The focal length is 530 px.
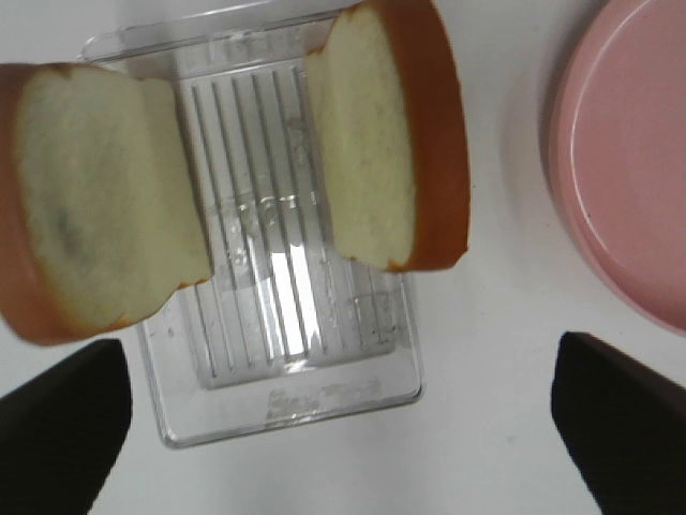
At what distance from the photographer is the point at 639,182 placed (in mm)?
295

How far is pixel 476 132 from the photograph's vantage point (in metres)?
0.300

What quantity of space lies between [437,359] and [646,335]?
0.121 meters

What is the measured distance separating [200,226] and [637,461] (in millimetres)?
240

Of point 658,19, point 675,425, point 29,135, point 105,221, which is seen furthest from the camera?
point 658,19

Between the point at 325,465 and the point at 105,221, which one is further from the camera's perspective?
the point at 325,465

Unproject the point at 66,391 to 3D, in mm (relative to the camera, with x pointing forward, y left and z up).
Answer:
(95, 49, -28)

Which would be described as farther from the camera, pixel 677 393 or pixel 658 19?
pixel 658 19

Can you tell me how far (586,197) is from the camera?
292 millimetres

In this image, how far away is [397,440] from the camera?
1.039 feet

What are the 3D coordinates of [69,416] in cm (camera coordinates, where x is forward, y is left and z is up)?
(9.6, 4.9, -3.3)

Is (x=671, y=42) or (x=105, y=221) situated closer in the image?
(x=105, y=221)

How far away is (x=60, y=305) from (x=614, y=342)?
288mm

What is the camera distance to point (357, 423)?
12.44 inches

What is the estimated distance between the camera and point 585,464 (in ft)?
0.357

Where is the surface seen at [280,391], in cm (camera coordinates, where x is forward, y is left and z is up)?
(31.4, 3.6, -9.3)

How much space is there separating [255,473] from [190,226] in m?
0.156

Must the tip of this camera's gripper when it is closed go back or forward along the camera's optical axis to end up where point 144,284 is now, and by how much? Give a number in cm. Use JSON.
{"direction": "forward", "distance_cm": 10.0}

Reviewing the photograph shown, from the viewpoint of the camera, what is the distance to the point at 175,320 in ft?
1.020

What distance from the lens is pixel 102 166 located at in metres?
0.201

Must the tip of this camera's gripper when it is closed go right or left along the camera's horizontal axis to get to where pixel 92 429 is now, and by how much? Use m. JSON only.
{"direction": "left", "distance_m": 0.048}

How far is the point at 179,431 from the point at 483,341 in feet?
0.617

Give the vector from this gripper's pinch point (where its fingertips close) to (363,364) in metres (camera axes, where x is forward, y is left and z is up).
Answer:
(0.192, -0.014, -0.045)

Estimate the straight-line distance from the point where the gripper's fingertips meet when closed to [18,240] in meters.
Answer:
0.114

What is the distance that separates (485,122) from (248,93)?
0.442 feet

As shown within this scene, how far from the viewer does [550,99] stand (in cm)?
29.8

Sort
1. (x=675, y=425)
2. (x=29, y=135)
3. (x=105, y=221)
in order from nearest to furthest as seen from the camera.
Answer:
(x=675, y=425)
(x=29, y=135)
(x=105, y=221)
